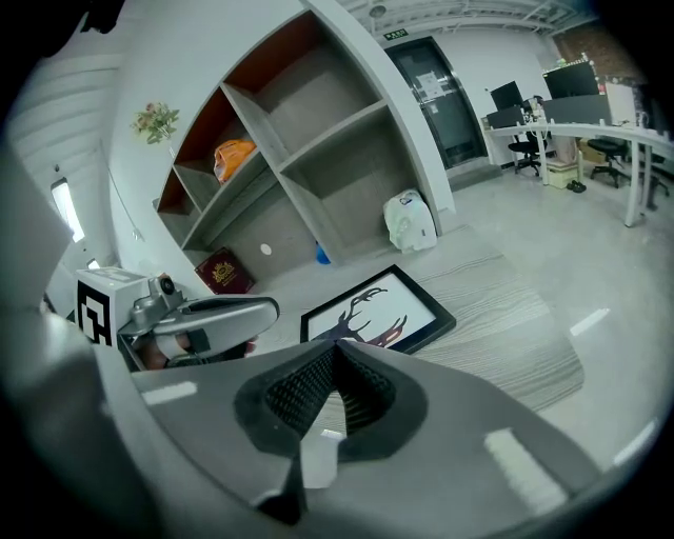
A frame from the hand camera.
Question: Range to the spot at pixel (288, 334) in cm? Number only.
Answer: 29.2

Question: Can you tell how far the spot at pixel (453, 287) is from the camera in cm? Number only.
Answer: 19.0

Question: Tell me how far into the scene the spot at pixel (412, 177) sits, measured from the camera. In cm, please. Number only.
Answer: 32.1

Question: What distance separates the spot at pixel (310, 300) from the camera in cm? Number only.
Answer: 35.2

